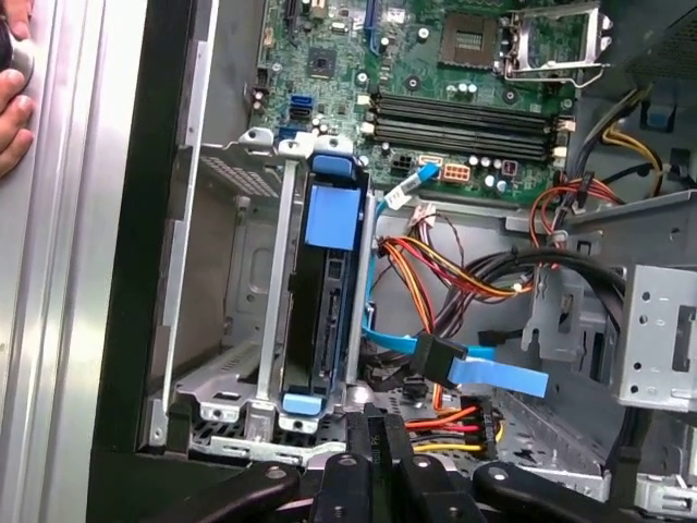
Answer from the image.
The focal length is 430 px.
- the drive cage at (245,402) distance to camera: 19.3 centimeters
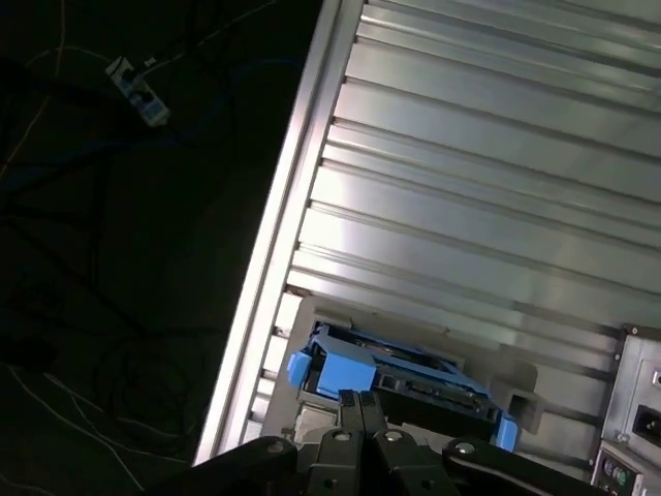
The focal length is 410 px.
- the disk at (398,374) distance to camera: 21.8 centimeters
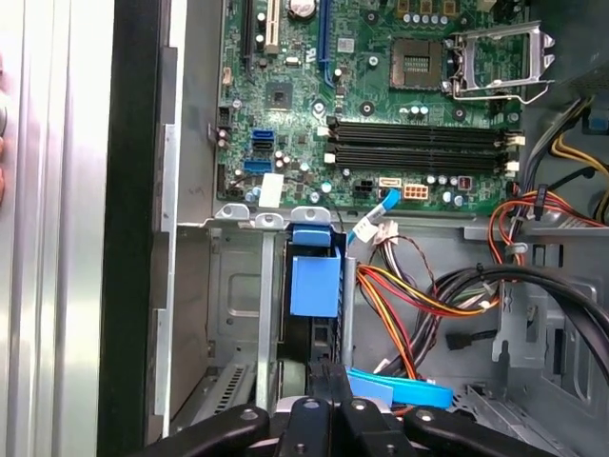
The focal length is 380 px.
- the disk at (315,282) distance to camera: 16.4 centimeters
